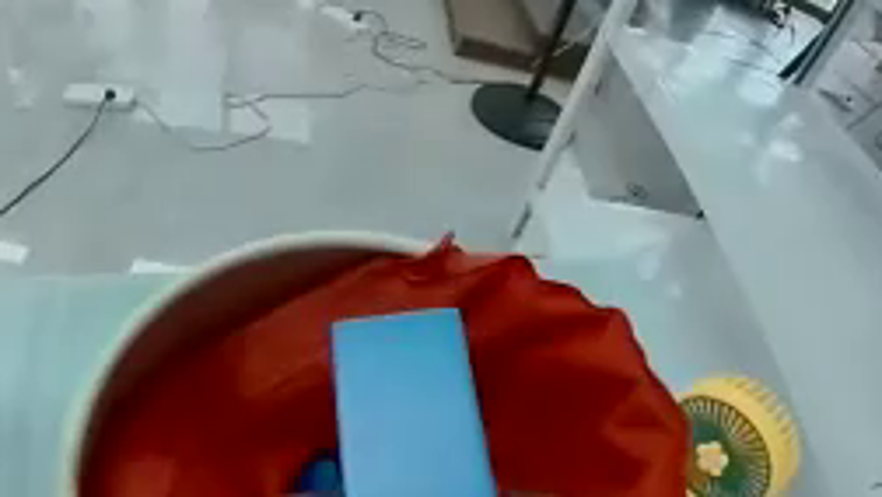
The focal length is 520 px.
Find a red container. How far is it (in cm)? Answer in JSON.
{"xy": [197, 407], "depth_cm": 17.2}
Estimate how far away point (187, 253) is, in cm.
120.4
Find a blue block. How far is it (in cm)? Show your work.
Location: (414, 442)
Endpoints: (337, 467), (486, 447)
Size in pixels = √((486 − 337)² + (467 − 447)²) = 150 px
True size ≈ 3.3 cm
Distance = focal length × true size ÷ size in pixels = 520 × 3.3 ÷ 150 = 11.4 cm
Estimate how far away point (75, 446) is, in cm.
12.0
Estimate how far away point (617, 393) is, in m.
0.158
